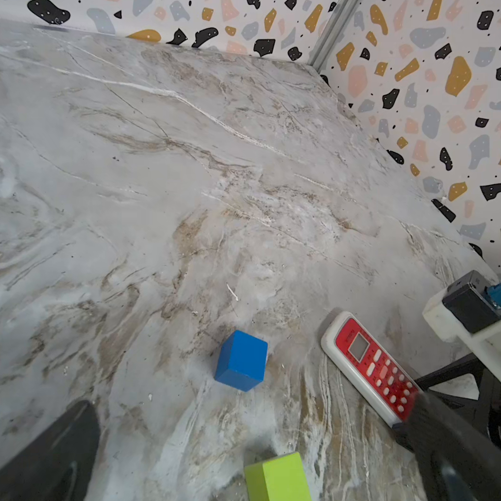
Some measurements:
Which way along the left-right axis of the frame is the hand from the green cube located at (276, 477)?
Left.

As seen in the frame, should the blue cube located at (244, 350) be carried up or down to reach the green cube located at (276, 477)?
Down.

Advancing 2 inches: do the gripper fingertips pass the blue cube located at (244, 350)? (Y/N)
N.

